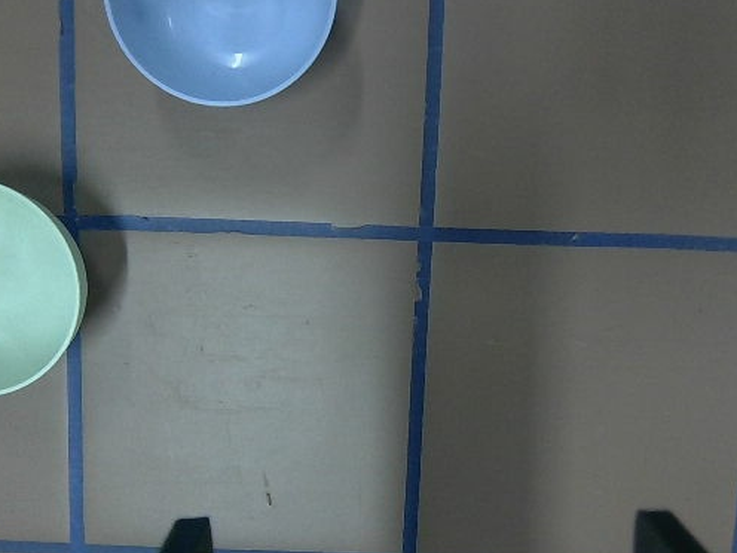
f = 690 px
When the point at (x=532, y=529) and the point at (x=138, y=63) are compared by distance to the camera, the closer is the point at (x=138, y=63).
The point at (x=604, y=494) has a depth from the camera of 19.4 in.
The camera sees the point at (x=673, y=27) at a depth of 17.8 in.
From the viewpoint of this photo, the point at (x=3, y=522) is 19.5 in away.
